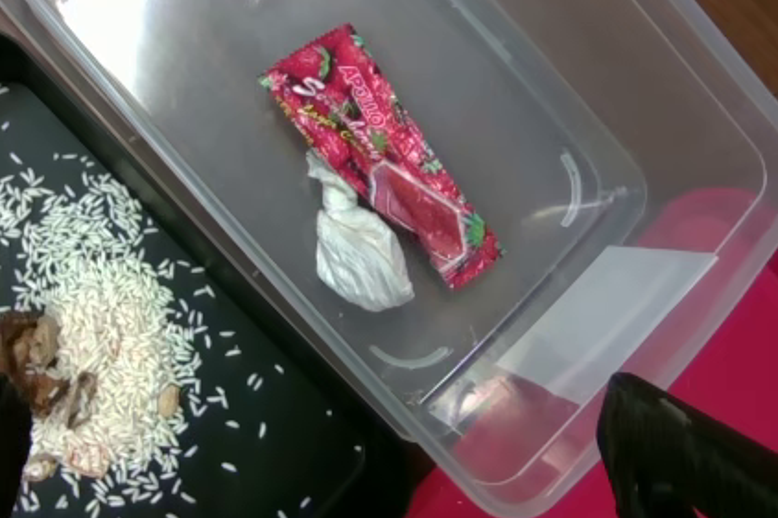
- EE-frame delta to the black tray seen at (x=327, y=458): Right: 0.2in, down: 6.3in, forward: 4.9in.
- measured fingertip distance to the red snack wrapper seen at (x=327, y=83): 8.0in.
